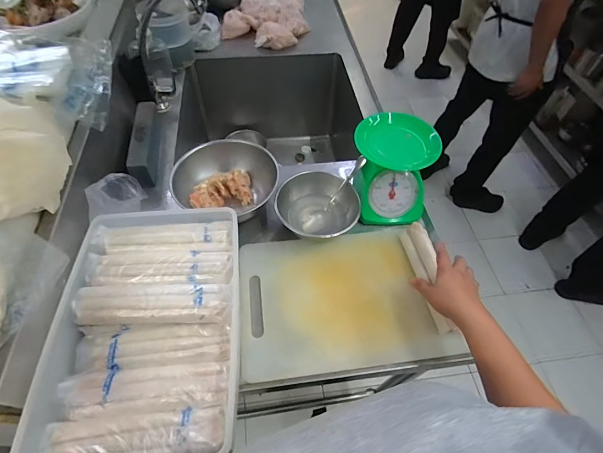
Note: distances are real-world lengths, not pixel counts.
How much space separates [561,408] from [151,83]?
103.8 cm

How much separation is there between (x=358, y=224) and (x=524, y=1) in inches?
42.93

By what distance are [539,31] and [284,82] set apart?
0.884 meters

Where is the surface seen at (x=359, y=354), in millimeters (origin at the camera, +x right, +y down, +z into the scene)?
(100, 218, 570)

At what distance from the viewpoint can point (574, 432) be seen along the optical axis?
232mm

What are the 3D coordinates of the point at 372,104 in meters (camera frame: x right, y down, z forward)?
(0.210, -0.363, 0.994)

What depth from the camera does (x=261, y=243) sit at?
0.669 m

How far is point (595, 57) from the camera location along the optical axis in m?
1.698

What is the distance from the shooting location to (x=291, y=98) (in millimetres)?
1311

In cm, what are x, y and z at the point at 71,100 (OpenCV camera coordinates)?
(-41.5, -22.7, 60.3)

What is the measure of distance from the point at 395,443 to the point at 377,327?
0.360m

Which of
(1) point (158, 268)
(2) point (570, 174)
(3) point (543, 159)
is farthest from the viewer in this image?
(3) point (543, 159)

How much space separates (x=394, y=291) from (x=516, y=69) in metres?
1.188

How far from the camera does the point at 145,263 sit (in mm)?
566

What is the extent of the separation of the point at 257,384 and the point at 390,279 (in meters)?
0.300

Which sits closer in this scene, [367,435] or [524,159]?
[367,435]

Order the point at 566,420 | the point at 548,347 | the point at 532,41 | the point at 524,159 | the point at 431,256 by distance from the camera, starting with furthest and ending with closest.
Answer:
the point at 524,159, the point at 548,347, the point at 532,41, the point at 431,256, the point at 566,420

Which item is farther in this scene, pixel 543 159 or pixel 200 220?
pixel 543 159

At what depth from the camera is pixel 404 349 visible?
1.887ft

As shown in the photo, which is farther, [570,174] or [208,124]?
[570,174]

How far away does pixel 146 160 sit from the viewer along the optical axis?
0.757 m

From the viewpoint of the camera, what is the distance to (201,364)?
0.487 metres

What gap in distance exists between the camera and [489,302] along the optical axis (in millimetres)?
1603
